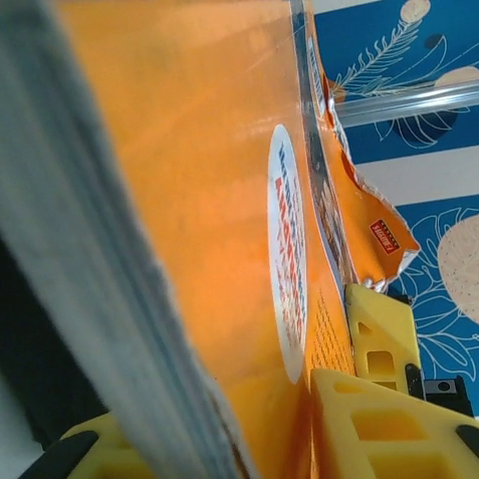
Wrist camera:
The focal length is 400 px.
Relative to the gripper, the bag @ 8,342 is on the left.
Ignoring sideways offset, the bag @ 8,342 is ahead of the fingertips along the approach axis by 13 centimeters.
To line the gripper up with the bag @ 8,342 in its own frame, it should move 17 centimeters left and 10 centimeters down.
